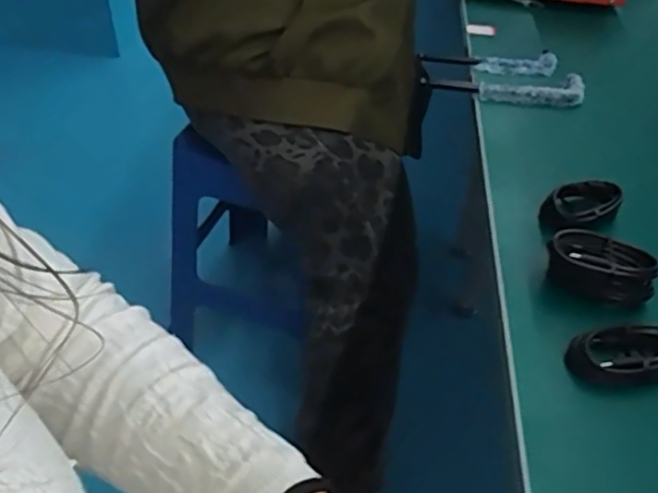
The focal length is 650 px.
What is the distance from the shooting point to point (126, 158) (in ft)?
6.811

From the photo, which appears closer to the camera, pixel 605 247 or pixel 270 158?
pixel 605 247

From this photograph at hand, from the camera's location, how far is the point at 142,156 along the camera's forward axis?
2.076 m

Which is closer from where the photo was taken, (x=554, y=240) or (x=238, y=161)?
(x=554, y=240)

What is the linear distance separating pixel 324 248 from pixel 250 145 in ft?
0.561

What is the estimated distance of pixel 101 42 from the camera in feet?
6.669

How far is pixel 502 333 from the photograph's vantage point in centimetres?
44.0

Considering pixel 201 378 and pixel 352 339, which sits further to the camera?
pixel 352 339

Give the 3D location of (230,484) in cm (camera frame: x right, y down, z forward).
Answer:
(-4.5, 11.0, 30.4)

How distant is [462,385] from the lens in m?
1.350

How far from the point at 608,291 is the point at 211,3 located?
2.256ft

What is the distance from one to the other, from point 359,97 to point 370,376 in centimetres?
39.1

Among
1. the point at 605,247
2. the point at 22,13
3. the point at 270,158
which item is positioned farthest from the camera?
the point at 22,13

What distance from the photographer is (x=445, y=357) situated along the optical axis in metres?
1.372

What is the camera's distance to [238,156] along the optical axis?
910 mm

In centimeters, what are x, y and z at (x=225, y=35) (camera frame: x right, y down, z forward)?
(-14.2, -29.0, 90.6)

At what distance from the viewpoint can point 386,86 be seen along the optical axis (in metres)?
0.874

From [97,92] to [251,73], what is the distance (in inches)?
52.87

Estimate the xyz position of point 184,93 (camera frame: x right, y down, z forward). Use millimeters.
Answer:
(-204, -216, 936)

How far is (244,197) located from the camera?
1.022m

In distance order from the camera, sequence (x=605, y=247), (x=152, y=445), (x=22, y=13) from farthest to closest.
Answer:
1. (x=22, y=13)
2. (x=605, y=247)
3. (x=152, y=445)

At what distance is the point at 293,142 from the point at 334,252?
15.6cm

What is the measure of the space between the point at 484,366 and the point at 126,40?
1.474 meters
